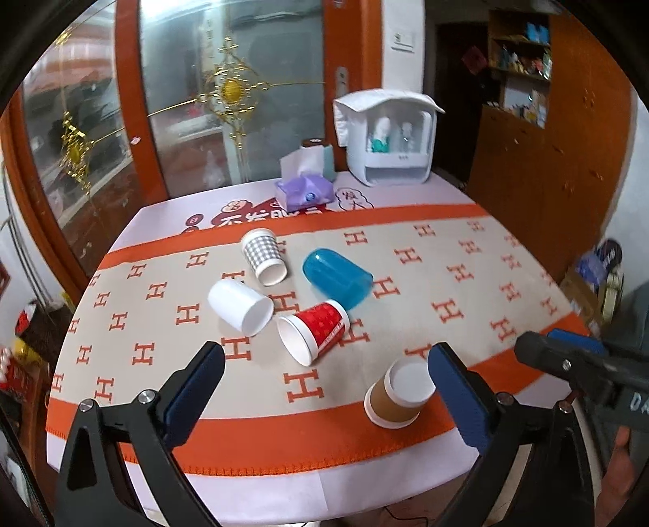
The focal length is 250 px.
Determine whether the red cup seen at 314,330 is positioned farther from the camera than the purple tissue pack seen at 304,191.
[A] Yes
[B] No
B
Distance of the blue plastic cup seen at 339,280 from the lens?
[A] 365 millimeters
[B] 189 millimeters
A
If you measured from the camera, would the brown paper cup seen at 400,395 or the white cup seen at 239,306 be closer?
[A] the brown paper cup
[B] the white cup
A
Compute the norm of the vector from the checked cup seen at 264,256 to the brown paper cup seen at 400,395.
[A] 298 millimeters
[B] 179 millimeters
A
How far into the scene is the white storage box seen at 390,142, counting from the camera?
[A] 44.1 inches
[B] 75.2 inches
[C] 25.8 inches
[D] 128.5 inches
C
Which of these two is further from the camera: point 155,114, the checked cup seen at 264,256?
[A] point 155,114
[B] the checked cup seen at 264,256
A
